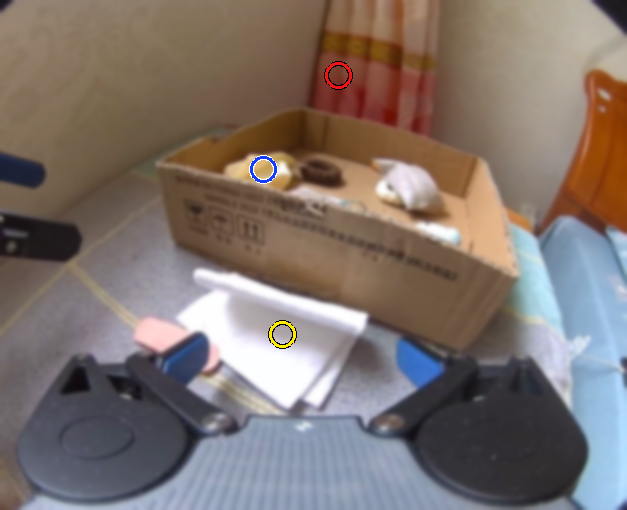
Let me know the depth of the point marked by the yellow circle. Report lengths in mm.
178 millimetres
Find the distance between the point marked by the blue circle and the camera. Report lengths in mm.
259 millimetres
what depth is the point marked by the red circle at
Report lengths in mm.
671 millimetres
